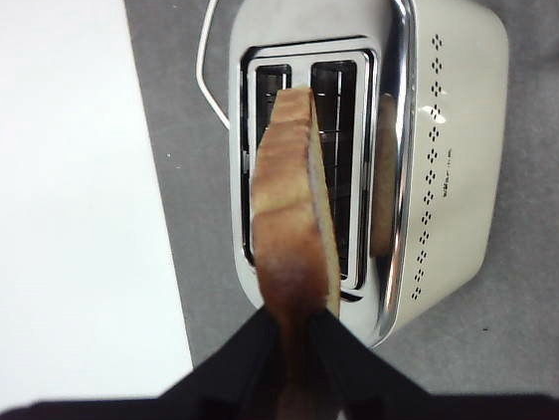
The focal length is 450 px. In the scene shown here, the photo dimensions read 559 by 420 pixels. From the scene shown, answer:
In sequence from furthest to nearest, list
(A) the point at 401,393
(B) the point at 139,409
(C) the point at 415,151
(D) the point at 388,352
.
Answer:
(D) the point at 388,352
(C) the point at 415,151
(A) the point at 401,393
(B) the point at 139,409

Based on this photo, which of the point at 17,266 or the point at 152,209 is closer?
the point at 17,266

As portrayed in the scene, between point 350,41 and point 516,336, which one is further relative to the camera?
point 516,336

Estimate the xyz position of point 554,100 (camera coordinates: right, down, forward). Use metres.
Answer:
(0.216, -0.086, 0.352)

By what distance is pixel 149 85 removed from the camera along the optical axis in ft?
2.308

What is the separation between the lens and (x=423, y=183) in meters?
0.272

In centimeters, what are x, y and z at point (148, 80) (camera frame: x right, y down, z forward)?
(-20.0, -19.9, 70.3)

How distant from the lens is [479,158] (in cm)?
33.1

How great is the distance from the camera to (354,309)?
0.952 feet

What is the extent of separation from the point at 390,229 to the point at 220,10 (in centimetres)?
43.3

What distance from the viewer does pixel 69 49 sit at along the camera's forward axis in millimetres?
633

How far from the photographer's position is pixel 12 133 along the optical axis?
1.930ft

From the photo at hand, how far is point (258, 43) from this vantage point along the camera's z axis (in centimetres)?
31.0

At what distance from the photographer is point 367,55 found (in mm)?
255

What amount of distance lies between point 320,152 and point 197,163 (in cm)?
51.7

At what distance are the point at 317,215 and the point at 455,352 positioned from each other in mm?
404

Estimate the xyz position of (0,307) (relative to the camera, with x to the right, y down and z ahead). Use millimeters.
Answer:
(-356, 124, 588)

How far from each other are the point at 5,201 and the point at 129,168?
0.566 feet

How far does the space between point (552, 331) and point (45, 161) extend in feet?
2.030

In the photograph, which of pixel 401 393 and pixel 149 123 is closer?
pixel 401 393

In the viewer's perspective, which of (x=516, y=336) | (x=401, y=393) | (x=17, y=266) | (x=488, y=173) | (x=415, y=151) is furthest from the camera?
(x=17, y=266)

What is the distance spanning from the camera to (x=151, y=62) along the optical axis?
2.256 ft

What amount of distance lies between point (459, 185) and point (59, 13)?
57.8 centimetres
